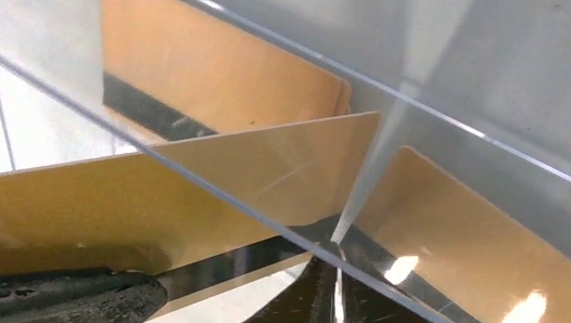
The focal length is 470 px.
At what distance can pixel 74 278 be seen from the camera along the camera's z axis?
0.10m

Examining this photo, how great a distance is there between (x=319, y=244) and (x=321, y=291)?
0.04 m

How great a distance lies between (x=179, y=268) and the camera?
11.4 cm

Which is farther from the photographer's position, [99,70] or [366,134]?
[99,70]

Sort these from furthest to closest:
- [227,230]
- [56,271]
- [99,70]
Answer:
[99,70] → [227,230] → [56,271]

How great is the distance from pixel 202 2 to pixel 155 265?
0.08 m

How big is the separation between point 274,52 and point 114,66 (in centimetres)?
7.1

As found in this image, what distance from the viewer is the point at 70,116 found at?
211 millimetres

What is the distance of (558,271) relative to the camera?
11.7 centimetres

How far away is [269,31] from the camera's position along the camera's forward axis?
13.6 cm

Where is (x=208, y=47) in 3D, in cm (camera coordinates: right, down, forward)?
(-2.3, -3.5, 15.0)

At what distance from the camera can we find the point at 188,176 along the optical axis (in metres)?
0.10

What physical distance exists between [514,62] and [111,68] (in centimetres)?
13.9

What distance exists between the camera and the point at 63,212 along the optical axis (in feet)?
0.30

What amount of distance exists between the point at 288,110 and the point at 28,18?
0.389 feet

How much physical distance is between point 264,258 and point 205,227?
2.5 cm

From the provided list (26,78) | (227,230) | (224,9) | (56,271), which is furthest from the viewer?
(26,78)

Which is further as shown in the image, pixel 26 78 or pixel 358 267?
pixel 26 78

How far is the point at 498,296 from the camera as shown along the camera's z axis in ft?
0.42

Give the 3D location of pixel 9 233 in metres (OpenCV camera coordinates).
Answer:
(-0.049, 0.013, 0.088)

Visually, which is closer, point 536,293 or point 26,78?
point 536,293

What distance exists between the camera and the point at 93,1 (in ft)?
0.56

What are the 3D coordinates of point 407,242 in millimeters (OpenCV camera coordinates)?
(37, 25, 138)
